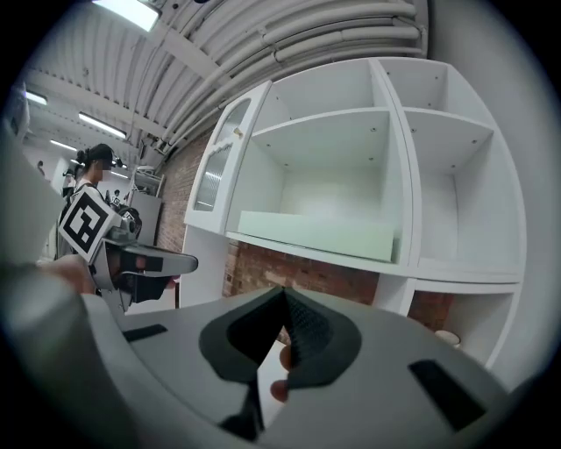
How do the point at column 202, row 124 and the point at column 304, row 105 compare, which is closer to the camera? -> point at column 304, row 105
Is the point at column 188, row 213 or the point at column 398, row 286 the nearer one? -> point at column 398, row 286
How far back from the lens is the point at column 251, row 260? Answer in centimeters. Digits only. -> 69.0
what is distance of the point at column 202, row 114 to the camera
Answer in centimeters. Digits only. -> 123.7
Is the gap between the camera and the point at column 172, row 231 smaller than 74 centimeters? Answer yes or no. -> no
how far is the point at column 202, row 124 from the point at column 188, row 213 in real life
Answer in centimeters. Digits only. -> 178.4
